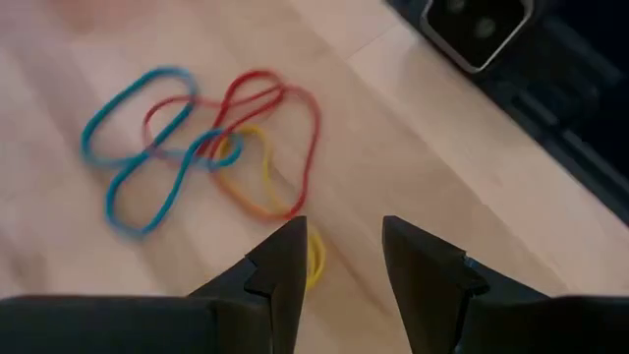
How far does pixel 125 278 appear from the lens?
139 millimetres

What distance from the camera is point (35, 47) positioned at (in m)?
0.174

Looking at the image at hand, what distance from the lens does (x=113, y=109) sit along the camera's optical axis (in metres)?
0.163

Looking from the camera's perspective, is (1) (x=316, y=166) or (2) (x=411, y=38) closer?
(1) (x=316, y=166)

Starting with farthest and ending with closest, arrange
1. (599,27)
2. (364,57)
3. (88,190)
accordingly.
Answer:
(364,57), (88,190), (599,27)

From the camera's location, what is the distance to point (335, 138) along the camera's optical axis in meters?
0.158

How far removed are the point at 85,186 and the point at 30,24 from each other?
0.108 m

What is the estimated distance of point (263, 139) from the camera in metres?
0.158

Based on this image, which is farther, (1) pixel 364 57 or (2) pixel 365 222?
(1) pixel 364 57

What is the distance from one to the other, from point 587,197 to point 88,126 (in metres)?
0.247

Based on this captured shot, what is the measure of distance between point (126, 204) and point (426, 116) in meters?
0.152

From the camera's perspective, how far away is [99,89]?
167 millimetres

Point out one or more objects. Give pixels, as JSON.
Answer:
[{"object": "yellow band", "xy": [314, 261]}]

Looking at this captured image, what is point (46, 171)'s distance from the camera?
153 millimetres

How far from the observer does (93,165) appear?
0.154 m

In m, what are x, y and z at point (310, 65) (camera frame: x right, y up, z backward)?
(-0.004, 0.062, -0.171)

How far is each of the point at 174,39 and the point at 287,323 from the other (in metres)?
0.168

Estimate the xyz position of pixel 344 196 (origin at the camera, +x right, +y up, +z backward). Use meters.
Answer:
(0.013, -0.008, -0.150)
